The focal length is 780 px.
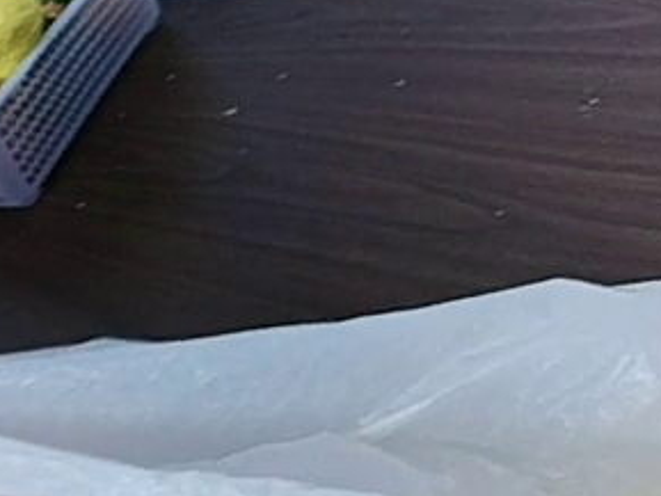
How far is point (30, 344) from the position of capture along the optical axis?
50.3 centimetres

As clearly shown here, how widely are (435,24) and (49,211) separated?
1.123 ft

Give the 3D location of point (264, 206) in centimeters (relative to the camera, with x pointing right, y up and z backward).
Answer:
(-4.3, 2.7, -50.6)

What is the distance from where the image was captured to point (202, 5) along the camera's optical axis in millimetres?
740

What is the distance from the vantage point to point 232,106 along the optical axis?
599 millimetres

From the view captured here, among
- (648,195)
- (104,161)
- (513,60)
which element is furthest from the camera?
(104,161)

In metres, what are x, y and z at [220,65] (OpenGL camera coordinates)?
(-0.094, 0.157, -0.651)

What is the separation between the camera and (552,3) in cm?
53.2

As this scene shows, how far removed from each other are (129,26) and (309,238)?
1.179ft

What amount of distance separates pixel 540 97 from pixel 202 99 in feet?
0.927

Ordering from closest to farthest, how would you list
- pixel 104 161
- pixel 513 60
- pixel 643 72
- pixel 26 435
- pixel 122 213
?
pixel 26 435 < pixel 643 72 < pixel 513 60 < pixel 122 213 < pixel 104 161

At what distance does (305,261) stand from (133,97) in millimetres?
301

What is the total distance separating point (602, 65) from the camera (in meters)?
0.471

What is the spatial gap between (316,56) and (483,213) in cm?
23.8

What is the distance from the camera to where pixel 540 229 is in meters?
0.407

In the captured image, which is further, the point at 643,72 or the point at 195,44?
the point at 195,44

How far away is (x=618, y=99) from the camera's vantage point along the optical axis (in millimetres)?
445

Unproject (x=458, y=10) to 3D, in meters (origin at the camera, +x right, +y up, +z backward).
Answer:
(0.100, 0.181, -0.571)

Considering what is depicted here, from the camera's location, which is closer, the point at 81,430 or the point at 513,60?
the point at 81,430

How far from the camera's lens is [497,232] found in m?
0.419

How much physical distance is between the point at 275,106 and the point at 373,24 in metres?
0.109

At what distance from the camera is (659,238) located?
372mm
